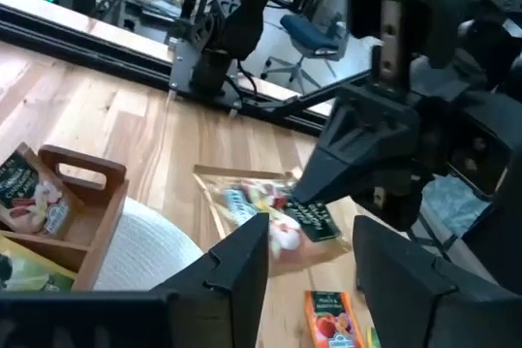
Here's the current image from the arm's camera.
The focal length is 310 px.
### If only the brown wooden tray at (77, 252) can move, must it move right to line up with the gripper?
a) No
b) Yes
b

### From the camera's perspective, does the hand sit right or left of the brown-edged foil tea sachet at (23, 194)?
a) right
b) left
a

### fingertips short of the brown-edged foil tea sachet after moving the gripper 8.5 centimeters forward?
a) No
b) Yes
b

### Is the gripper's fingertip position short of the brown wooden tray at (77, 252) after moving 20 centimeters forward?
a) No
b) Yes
a

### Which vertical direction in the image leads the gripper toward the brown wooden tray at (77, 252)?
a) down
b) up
a

